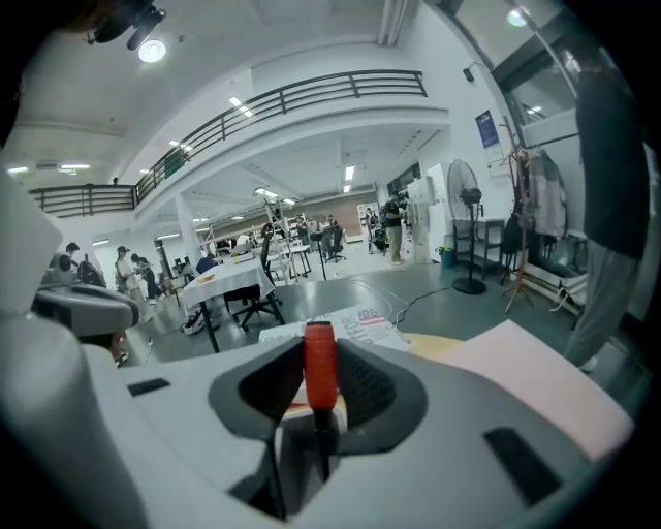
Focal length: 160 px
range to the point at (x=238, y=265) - 1.53 metres
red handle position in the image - (x=318, y=367)
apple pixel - Can't see any apple
